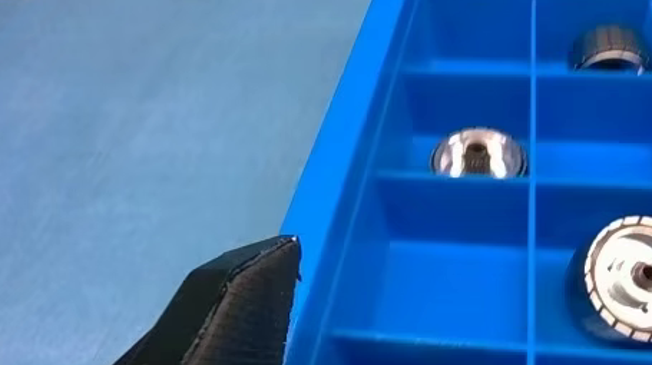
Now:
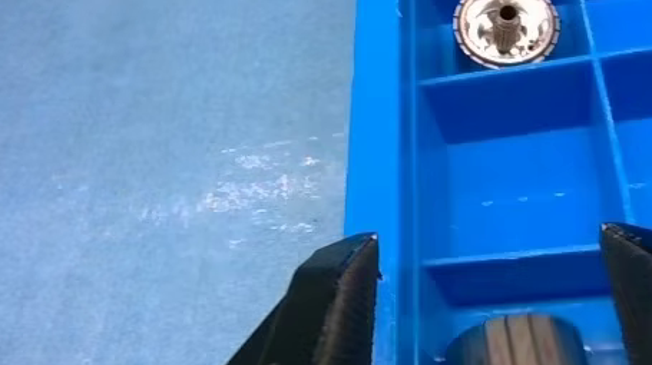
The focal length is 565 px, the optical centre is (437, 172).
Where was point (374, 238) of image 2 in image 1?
on the gripper
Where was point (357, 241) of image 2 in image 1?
on the gripper
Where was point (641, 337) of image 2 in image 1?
on the gripper
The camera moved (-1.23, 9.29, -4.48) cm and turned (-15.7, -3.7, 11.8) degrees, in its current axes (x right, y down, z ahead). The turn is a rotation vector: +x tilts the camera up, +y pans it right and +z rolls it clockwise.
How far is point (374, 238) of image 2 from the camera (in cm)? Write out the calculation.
In image 1: it moves with the camera, so can't triangulate
Depth by eye ≈ 10.1 cm
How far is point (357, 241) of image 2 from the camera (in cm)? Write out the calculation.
In image 1: it moves with the camera, so can't triangulate
Depth by eye ≈ 9.8 cm
